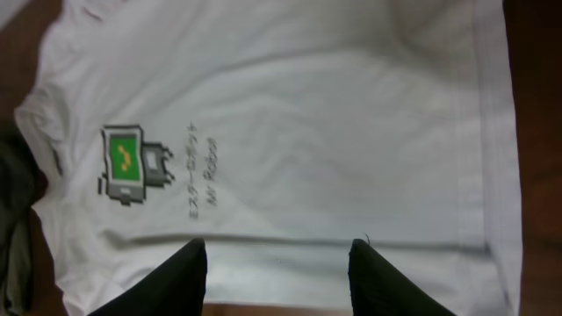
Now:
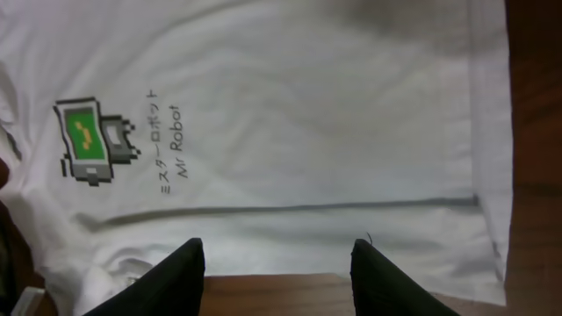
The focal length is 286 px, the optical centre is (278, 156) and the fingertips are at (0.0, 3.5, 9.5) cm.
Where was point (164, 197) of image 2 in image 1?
[191, 221]
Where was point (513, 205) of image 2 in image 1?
[523, 257]
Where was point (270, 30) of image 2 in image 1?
[307, 82]
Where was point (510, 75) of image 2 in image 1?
[517, 137]
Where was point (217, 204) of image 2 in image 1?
[241, 232]
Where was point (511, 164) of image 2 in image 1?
[520, 217]
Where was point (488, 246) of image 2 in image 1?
[500, 295]
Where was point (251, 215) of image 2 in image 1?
[272, 246]
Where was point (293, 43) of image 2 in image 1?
[326, 94]
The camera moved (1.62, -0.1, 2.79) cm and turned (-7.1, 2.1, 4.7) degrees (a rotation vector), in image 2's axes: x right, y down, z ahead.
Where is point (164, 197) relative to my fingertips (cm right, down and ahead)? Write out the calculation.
In image 1: (191, 221)
Lens distortion: small
With the camera's turn undone = (191, 221) rotated by (7.1, -2.1, -4.7) degrees = (186, 192)
Parallax in x = 186 − 164 = 22 px
Pixels from centre = 186 − 278 = -92 px
Depth = (focal length × move right − pixels from centre × move ahead) ÷ parallax = (286 × 1.62 − (-92) × 2.79) ÷ 22 = (463.32 − (-256.68)) ÷ 22 = 720 ÷ 22 = 32.7 cm
Right of the camera = (x − centre x) × depth ÷ focal length = (164 − 278) × 32.7 ÷ 286 = -13.0 cm
Down from the camera = (y − centre y) × depth ÷ focal length = (197 − 156) × 32.7 ÷ 286 = 4.7 cm
From the fingertips = (right, down, depth) − fingertips = (-13.0, 4.7, 32.7) − (0.0, 3.5, 9.5) = (-13.0, 1.2, 23.2) cm
Would the fingertips close on that exact spot? no
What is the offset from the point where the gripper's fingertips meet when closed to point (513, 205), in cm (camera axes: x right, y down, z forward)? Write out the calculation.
In image 1: (523, 257)
Lens distortion: small
With the camera's turn undone = (523, 257) rotated by (7.1, -2.1, -4.7) degrees = (504, 198)
Parallax in x = 504 − 513 = -9 px, too small to triangulate
Estimated depth ≈ 20.4 cm
Right of the camera ≈ 17.0 cm
Down from the camera ≈ 3.6 cm
From the fingertips = (right, down, depth) − fingertips = (17.0, 3.6, 20.4) − (0.0, 3.5, 9.5) = (17.0, 0.1, 10.9) cm
Would the fingertips close on that exact spot? no
